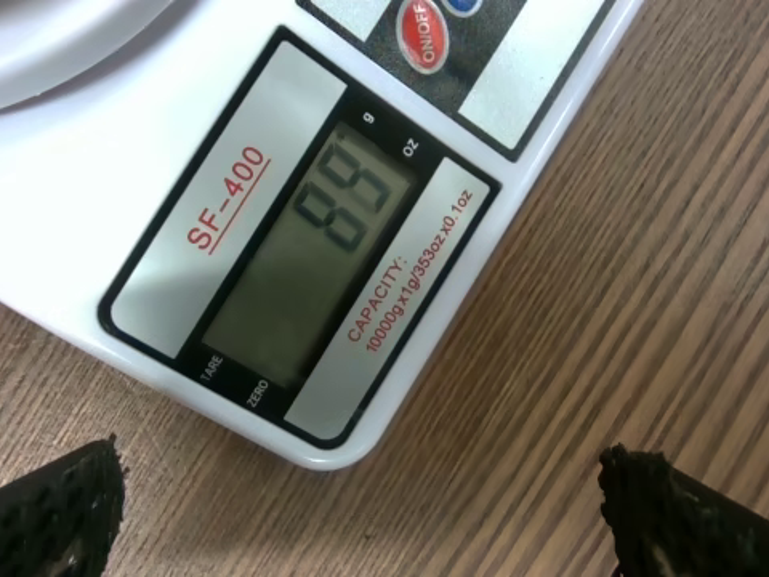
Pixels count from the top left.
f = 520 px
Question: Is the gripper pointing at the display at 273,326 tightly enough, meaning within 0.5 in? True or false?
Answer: false

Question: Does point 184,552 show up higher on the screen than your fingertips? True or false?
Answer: false

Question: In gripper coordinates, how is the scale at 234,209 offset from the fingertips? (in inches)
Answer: left by 1.1, then up by 1.6, then forward by 1.1

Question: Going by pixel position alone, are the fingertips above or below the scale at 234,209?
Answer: below

